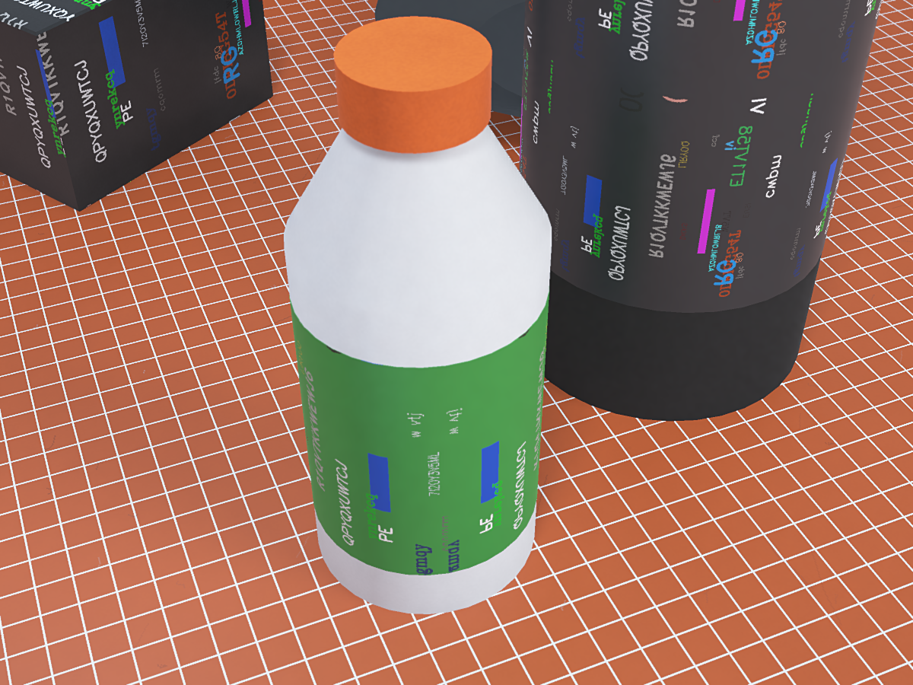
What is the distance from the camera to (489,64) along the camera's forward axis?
0.23 m

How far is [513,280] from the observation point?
0.24 m

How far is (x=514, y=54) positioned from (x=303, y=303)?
0.934 ft

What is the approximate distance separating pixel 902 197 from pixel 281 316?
0.22 metres

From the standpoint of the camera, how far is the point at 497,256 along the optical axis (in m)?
0.24

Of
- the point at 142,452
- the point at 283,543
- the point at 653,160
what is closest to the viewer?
the point at 653,160

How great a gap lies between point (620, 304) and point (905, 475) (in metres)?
0.09

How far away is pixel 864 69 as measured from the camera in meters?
0.31

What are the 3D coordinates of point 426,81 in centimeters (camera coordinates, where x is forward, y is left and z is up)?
(22.5, 0.5, 4.8)

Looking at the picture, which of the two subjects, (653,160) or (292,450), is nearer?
(653,160)

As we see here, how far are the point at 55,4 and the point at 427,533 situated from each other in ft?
0.76

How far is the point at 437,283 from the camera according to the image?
239 mm

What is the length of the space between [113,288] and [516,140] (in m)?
0.16

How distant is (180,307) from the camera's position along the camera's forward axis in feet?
1.28

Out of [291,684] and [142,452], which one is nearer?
[291,684]

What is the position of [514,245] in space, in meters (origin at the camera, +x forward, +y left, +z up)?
(0.246, -0.012, 0.019)

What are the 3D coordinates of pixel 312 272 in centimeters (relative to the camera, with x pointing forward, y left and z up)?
(24.7, 2.9, 1.4)

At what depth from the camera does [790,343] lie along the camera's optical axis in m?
0.35

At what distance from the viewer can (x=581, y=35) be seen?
0.29 meters

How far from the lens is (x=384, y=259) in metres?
0.24

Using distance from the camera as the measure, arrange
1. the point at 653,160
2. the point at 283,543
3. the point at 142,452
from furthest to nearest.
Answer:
1. the point at 142,452
2. the point at 283,543
3. the point at 653,160

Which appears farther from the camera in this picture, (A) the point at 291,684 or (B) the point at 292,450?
(B) the point at 292,450
